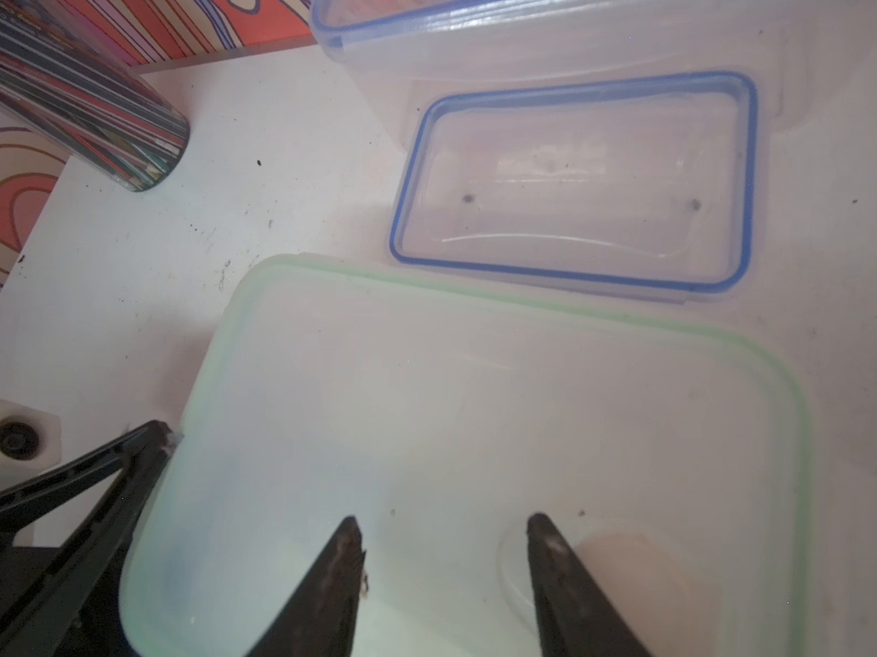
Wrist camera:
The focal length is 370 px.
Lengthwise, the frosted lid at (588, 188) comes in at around 19cm.
